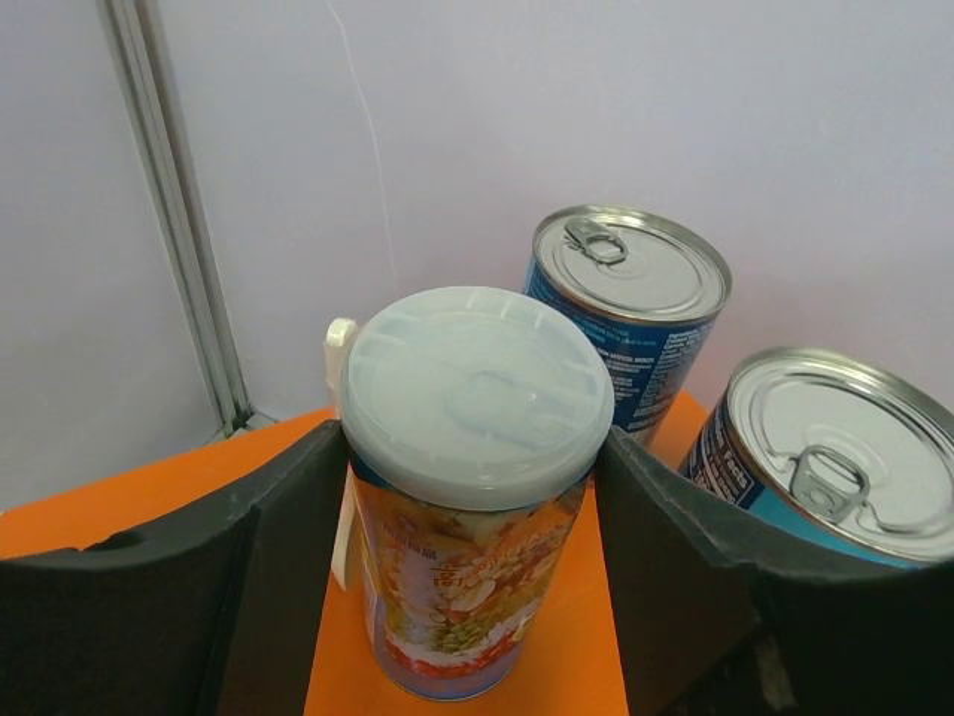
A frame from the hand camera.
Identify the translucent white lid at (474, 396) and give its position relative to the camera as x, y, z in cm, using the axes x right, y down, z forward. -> -0.1, 0.7, 13.2
